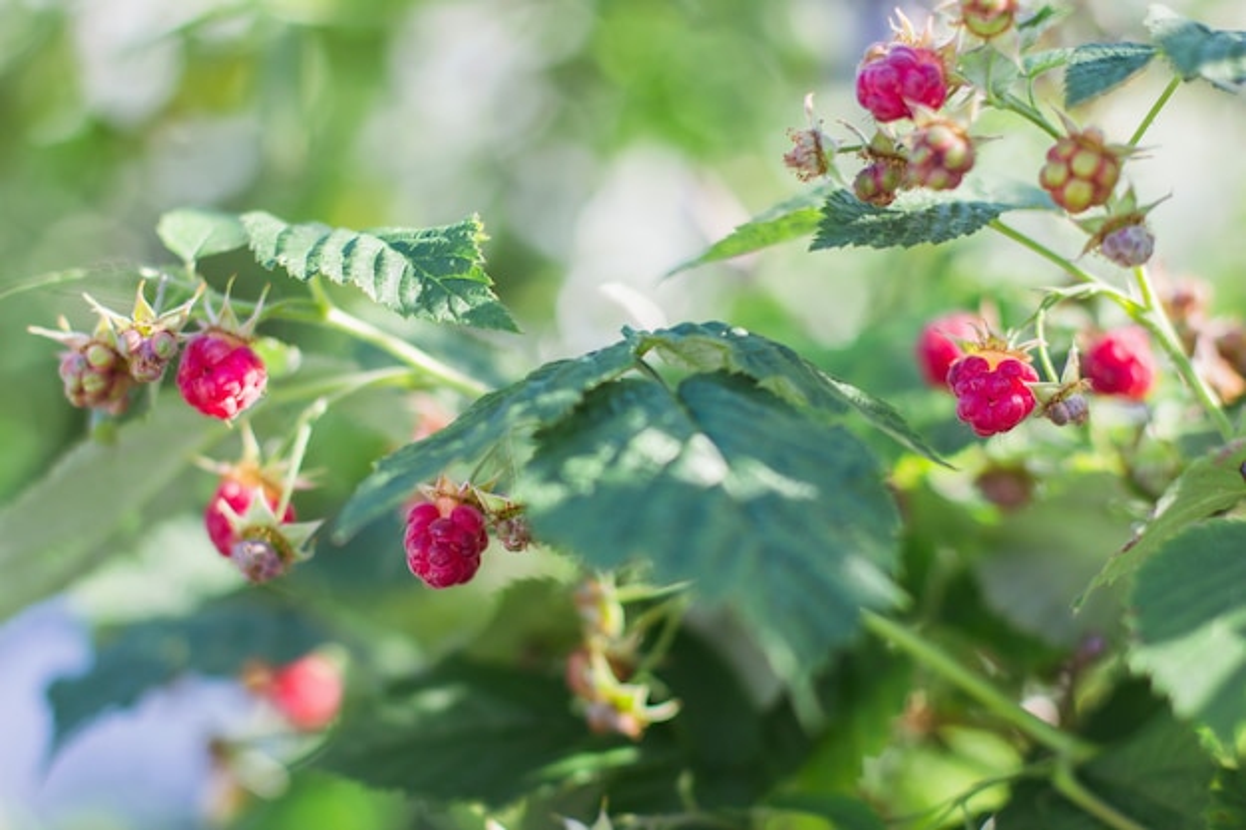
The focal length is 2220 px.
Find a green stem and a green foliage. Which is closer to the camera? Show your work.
Green stem: pixel (976, 687), depth ≈ 50.9 cm
Green foliage: pixel (389, 265), depth ≈ 44.0 cm
Depths: 44.0 < 50.9
Closer: green foliage
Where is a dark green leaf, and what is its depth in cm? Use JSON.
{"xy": [723, 506], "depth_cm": 37.3}
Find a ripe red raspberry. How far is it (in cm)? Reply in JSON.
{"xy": [900, 80], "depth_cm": 42.2}
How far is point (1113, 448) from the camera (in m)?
0.552
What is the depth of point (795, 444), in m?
0.392
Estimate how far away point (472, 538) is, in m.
0.439
